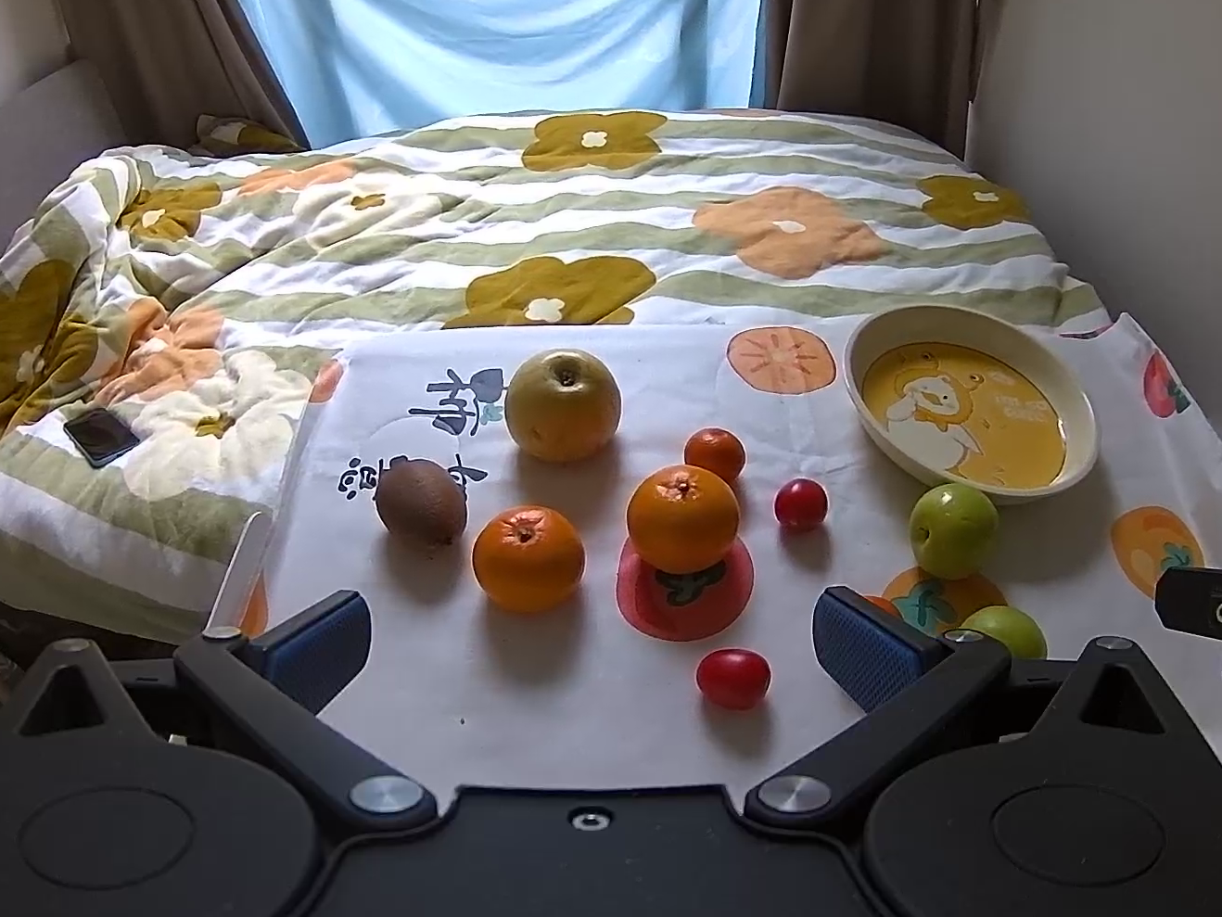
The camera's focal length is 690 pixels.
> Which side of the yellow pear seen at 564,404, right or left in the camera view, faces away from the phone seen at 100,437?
right
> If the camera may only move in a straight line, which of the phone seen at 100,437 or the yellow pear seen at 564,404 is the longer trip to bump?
the phone
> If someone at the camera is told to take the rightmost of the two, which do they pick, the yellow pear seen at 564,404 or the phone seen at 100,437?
the yellow pear
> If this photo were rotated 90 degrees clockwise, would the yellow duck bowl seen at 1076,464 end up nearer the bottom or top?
bottom
